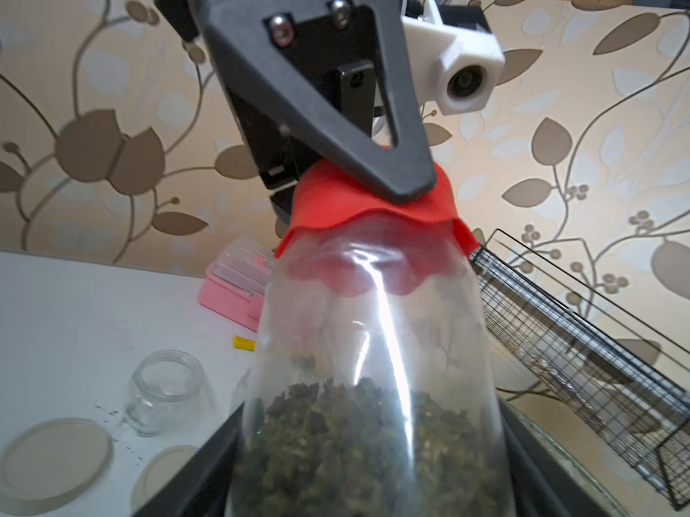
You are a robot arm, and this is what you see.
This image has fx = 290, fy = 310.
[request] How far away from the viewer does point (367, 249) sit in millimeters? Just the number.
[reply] 83
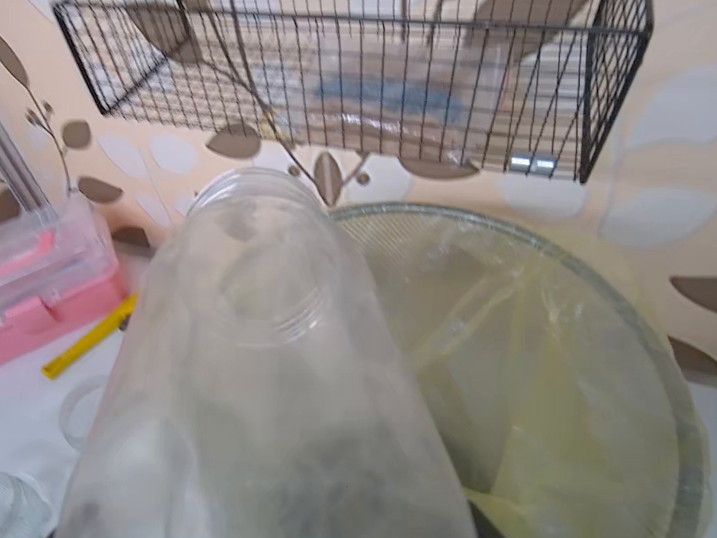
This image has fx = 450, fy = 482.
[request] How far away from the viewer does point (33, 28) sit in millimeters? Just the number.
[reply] 533
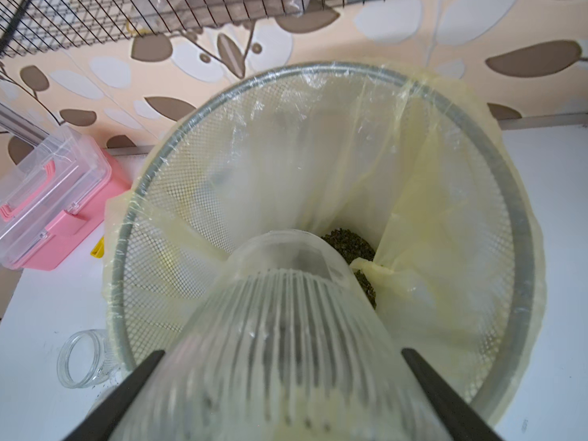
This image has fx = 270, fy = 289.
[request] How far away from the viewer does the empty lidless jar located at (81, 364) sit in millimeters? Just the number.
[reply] 430
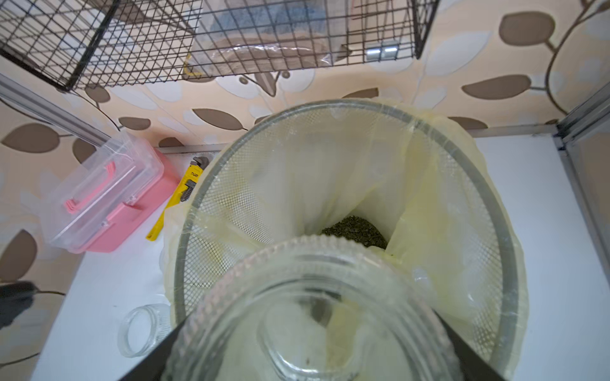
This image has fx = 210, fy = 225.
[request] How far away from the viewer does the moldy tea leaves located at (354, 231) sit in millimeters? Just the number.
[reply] 423
